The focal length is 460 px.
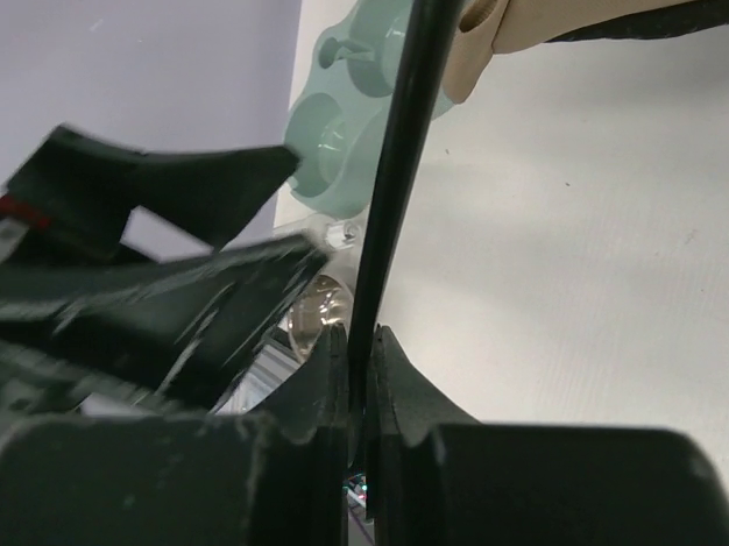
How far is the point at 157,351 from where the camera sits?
0.17m

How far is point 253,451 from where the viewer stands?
0.106 feet

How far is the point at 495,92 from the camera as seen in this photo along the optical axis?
0.43m

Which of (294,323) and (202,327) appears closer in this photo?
(202,327)

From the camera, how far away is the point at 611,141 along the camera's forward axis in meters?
0.36

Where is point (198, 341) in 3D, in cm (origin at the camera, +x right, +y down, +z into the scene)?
(-6.3, 2.6, 17.1)

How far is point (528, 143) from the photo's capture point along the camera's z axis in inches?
16.04

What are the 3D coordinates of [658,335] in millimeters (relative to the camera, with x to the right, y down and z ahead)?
(220, 47, 335)

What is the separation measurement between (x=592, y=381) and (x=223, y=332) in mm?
318

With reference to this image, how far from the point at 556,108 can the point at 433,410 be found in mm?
383

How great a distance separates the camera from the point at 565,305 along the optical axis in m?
0.38

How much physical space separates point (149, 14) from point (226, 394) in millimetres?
582

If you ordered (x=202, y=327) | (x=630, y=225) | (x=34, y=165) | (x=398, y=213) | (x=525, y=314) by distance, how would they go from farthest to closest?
1. (x=525, y=314)
2. (x=630, y=225)
3. (x=34, y=165)
4. (x=202, y=327)
5. (x=398, y=213)

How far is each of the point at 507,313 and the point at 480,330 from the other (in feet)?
0.11

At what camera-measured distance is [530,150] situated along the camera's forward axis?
0.41 metres

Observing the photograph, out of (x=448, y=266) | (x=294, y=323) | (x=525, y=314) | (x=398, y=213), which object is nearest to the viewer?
(x=398, y=213)

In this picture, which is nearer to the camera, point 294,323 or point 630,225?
point 630,225

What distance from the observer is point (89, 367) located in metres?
0.15

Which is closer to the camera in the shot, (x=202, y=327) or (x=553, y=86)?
(x=202, y=327)

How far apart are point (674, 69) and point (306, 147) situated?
40.1 centimetres

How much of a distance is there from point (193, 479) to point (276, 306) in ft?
0.48

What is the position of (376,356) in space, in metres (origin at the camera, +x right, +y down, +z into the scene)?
(0.003, 0.020, 0.110)

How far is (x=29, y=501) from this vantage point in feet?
0.10
